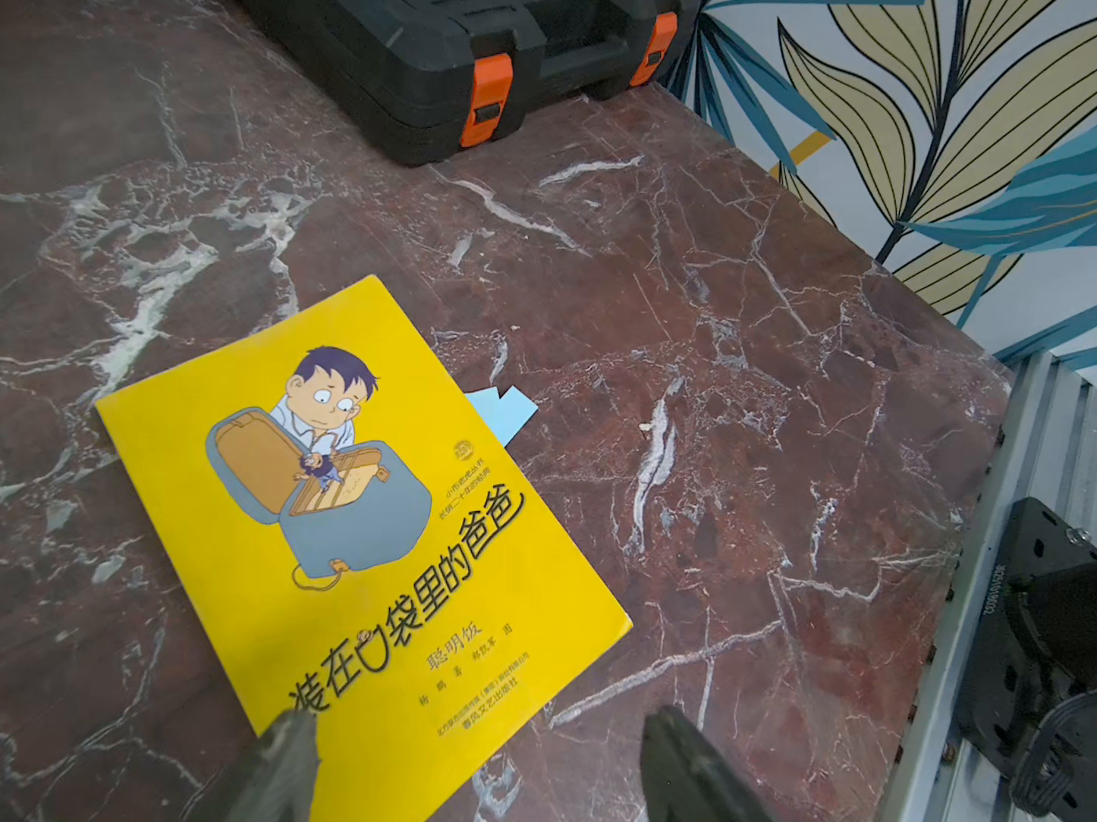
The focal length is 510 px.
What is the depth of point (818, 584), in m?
0.30
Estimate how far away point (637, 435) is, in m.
0.31
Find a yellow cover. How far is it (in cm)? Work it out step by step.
Pixel: (405, 603)
Edges: (270, 328), (484, 761)
Size in the image = sqrt((484 - 270)**2 + (761 - 328)**2) = 483 px
True size ~ 20.9 cm
Depth = focal length * true size / size in the image = 510 * 20.9 / 483 = 22.1 cm
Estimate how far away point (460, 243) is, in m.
0.35
